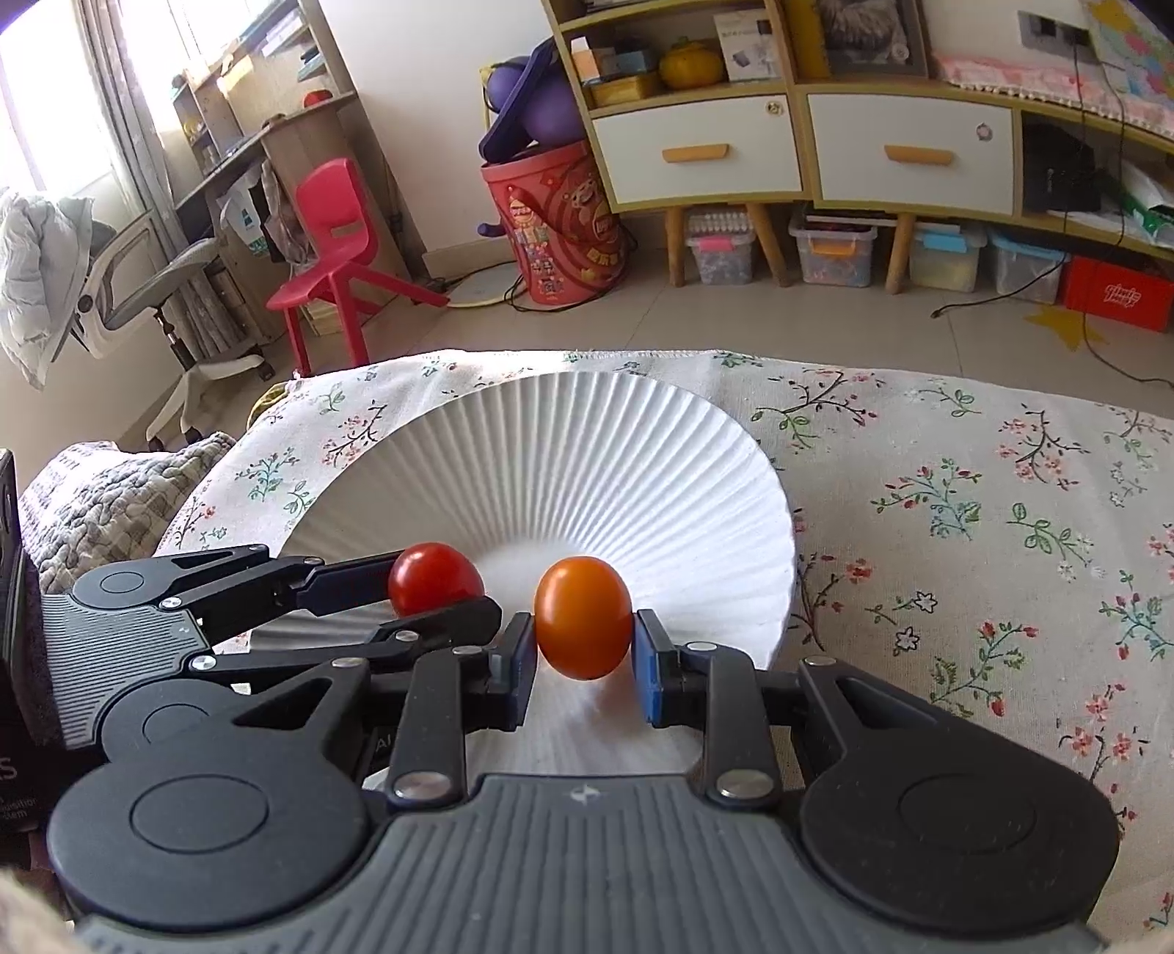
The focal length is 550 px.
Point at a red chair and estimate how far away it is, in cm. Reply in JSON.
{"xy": [330, 250], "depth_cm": 124.0}
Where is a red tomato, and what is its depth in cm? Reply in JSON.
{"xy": [433, 573], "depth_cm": 18.3}
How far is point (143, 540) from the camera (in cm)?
34.0
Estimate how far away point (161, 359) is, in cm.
138.1
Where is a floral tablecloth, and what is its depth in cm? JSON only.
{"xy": [991, 514], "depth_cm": 18.2}
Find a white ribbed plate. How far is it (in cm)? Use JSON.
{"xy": [587, 417], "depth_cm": 23.8}
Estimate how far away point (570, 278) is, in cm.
110.6
